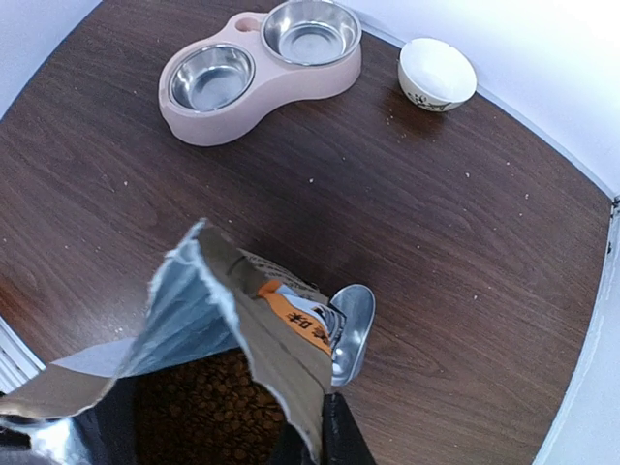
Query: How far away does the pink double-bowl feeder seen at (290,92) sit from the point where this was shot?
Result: 16.4 inches.
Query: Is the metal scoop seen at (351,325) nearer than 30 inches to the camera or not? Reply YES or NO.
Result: YES.
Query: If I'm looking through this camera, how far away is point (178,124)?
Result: 15.0 inches.
